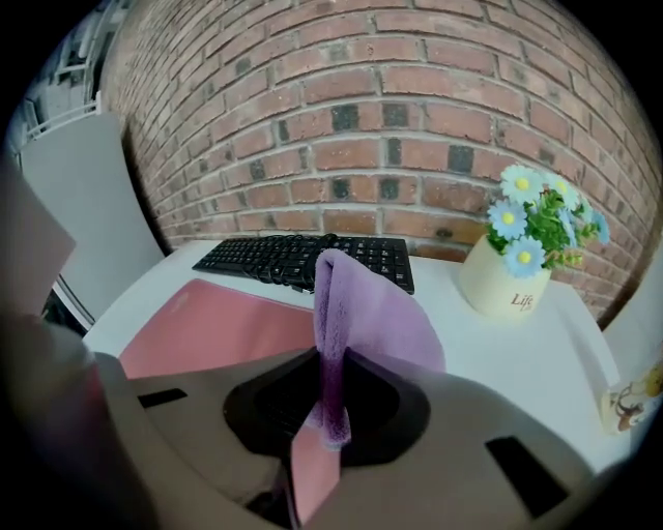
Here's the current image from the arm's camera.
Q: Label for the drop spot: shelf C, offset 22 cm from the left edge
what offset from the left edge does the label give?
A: 22 cm
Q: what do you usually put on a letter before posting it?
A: a stamp
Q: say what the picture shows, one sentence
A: A gripper holds a purple cloth over a white table with a black keyboard, a pink mat and a pot of flowers on it.
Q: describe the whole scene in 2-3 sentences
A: A fisheye view looks over a white table against a red brick wall, with a gripper holding a purple cloth in the foreground. A black keyboard with its cable on top sits at the back, next to a flat pink mat. A cream pot of blue and white flowers stands on the right, and a patterned object is partly visible at the right edge.
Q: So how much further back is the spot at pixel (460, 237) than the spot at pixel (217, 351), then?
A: ~88 millimetres
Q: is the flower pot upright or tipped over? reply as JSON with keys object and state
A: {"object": "flower pot", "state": "upright"}
